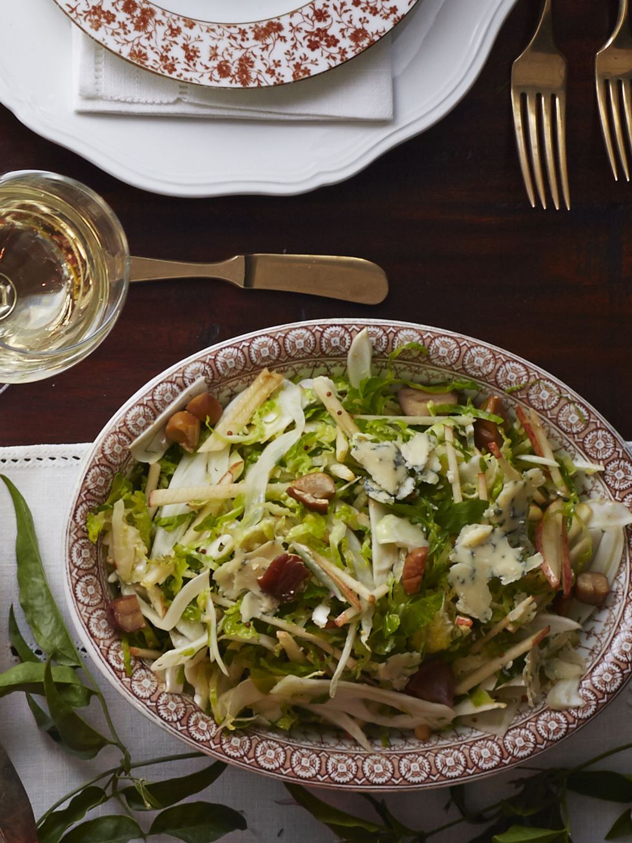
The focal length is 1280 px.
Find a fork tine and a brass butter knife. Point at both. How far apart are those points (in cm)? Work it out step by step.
Fork tine: pixel (522, 145), depth ≈ 63.8 cm
Brass butter knife: pixel (279, 275), depth ≈ 62.8 cm
Offset across the image ≈ 13.7 cm
Depth offset = 63.8 - 62.8 = 1.0 cm
Total distance = √(offset across the image² + depth offset²) = √(13.7² + 1.0²) = 13.7 cm
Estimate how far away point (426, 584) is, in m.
0.572
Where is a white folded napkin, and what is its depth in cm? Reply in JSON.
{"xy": [189, 99], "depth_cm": 61.1}
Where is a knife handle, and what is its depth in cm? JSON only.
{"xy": [188, 269], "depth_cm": 62.8}
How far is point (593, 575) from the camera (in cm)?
59.7
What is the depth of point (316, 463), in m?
0.583
